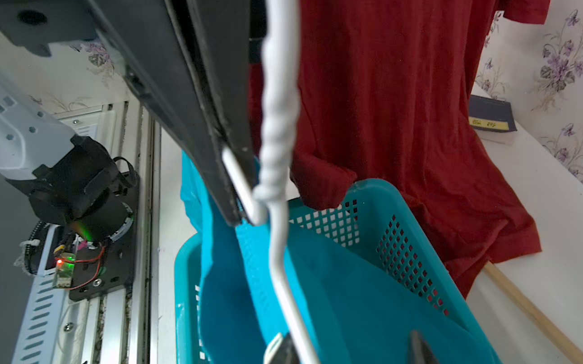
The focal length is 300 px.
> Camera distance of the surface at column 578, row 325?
13.1 inches
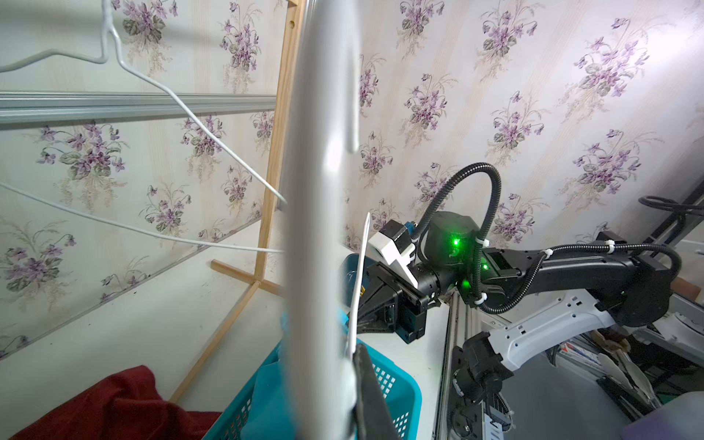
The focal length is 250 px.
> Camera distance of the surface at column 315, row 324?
2.9 inches
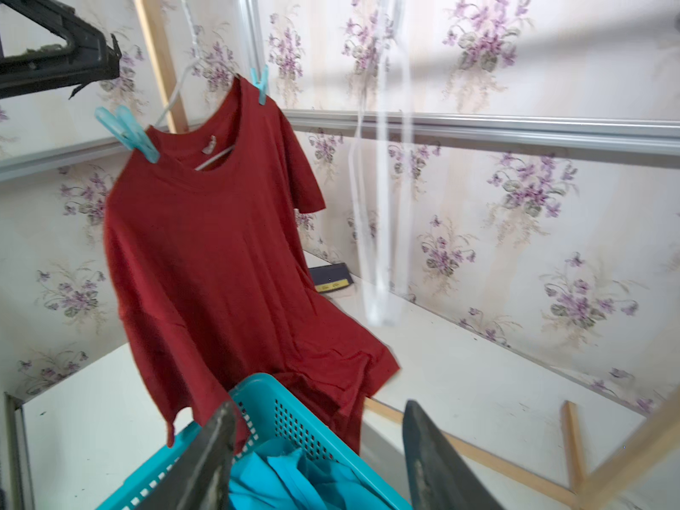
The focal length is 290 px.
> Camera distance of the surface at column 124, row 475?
16.3 inches
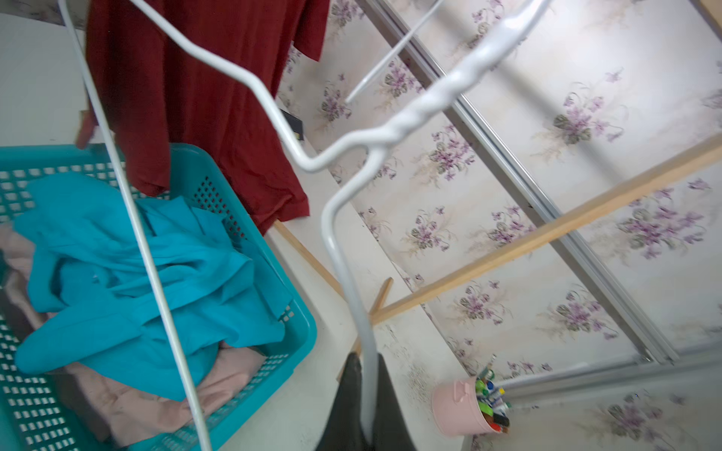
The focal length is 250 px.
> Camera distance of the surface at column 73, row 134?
15.5 inches
